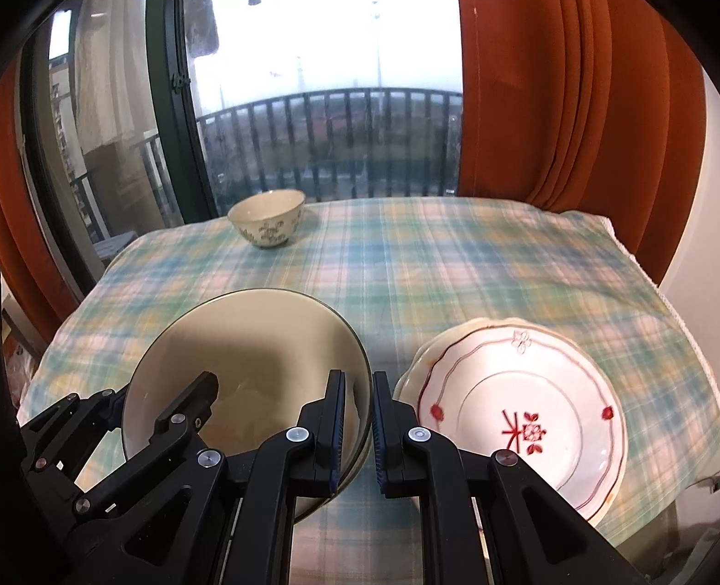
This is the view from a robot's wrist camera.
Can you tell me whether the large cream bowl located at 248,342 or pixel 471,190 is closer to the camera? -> large cream bowl located at 248,342
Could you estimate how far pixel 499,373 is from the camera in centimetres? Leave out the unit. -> 21.2
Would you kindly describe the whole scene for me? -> A black gripper reaches over a table covered with a pastel plaid cloth, with a large cream bowl held near its jaws. Pale plates with a red design lie to the right, and a small bowl with a floral pattern sits farther back. Behind the table are orange-red curtains and a window looking out on a railing.
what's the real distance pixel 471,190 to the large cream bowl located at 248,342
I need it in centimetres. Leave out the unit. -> 56.9
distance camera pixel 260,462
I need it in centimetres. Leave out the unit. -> 6.2
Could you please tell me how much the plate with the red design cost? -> The photo can't show its price.
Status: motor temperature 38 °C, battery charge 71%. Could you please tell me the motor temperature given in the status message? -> 38 °C
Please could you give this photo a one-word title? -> Tableware
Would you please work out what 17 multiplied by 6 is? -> 17 multiplied by 6 is 102.
